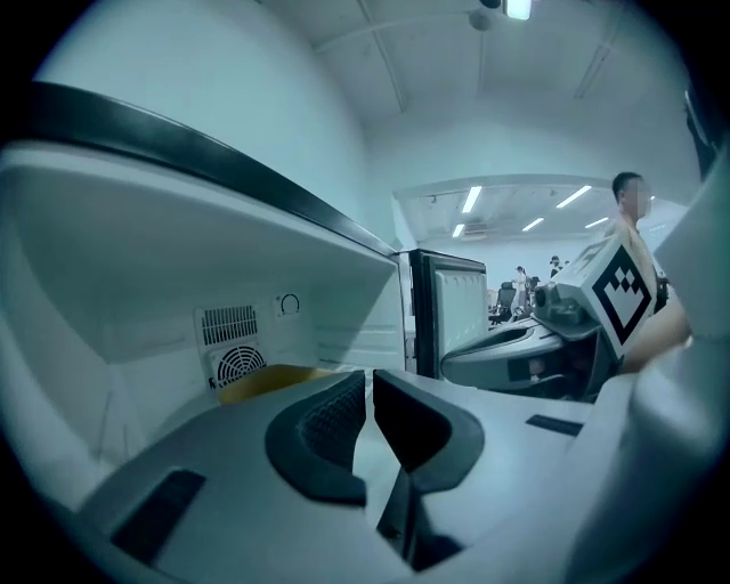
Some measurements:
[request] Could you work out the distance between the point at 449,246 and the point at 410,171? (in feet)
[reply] 12.2 feet
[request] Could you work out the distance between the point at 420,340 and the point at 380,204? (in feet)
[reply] 5.0 feet
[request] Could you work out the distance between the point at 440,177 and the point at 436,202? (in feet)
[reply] 7.6 feet
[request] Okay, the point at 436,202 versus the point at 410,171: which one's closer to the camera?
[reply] the point at 410,171
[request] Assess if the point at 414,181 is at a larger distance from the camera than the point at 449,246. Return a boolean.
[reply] false
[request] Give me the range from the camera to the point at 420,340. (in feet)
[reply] 1.0 feet
